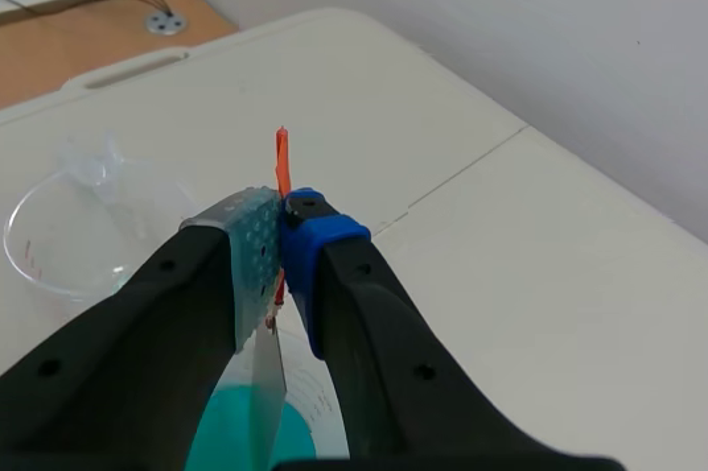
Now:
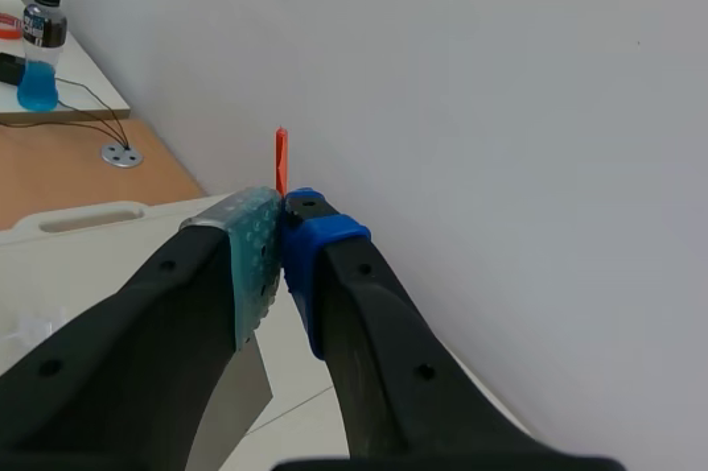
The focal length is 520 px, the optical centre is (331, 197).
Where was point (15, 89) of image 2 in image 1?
out of view
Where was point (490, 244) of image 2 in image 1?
[591, 12]
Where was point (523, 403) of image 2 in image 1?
[647, 192]
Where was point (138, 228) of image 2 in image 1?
[183, 70]
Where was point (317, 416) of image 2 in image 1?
[412, 228]
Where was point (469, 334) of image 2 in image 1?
[574, 128]
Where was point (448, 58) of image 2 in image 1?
out of view
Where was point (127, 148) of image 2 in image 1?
[170, 14]
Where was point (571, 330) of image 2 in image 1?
[705, 94]
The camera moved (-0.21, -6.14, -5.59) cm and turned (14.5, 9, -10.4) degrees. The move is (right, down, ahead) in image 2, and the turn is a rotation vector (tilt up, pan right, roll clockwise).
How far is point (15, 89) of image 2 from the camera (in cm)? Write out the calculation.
In image 1: out of view, so can't triangulate
Depth by eye ≈ 98.8 cm
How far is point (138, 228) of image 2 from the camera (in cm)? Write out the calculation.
In image 1: (183, 70)
Lens distortion: small
Corrected for the turn = (183, 70) rotated by (-14.5, -9, 10.4) degrees = (112, 168)
Shift in y = 168 - 228 = -60 px
Pixels from centre = 168 - 197 = -29 px
Depth = (focal length × move down - pixels from centre × move ahead) / shift = (520 × (-6.14) - (-29) × (-5.59)) / (-60) = (-3192.8 - 162.11) / (-60) = -3354.91 / (-60) = 55.9 cm
